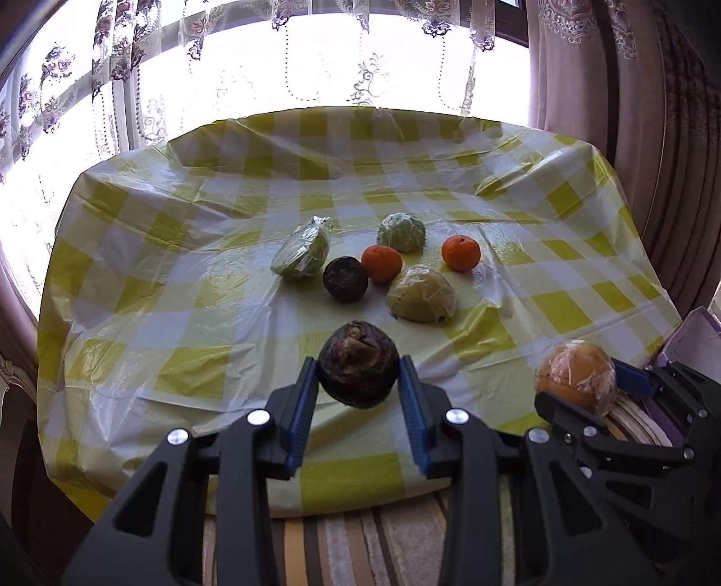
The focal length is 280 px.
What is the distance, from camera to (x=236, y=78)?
1.409 ft

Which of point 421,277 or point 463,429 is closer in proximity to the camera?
point 463,429

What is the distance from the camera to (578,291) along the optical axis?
246 millimetres

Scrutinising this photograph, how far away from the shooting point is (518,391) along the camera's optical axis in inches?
6.43

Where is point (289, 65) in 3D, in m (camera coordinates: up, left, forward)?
(0.495, 0.151, 0.426)

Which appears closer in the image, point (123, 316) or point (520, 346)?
point (520, 346)

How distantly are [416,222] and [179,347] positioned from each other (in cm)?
27.6

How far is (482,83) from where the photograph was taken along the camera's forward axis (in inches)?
19.91

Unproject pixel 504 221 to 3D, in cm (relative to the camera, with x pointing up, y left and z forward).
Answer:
(12.0, -22.8, 38.9)

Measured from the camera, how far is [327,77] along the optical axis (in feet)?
1.521

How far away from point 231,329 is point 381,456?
0.160 metres

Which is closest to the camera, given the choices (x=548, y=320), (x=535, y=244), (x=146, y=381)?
(x=146, y=381)

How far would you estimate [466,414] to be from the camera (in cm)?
7.7

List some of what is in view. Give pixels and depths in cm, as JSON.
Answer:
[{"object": "yellow checked tablecloth", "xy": [181, 253], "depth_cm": 31.6}, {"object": "dark brown wrinkled fruit", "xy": [357, 362], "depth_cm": 11.1}, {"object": "wrapped yellow-green half fruit", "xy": [421, 299], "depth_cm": 21.5}]

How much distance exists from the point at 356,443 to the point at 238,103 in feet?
2.175

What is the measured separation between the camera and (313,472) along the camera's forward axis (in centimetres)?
13.1

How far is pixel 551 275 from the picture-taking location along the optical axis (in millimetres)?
271

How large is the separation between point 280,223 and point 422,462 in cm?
38.5
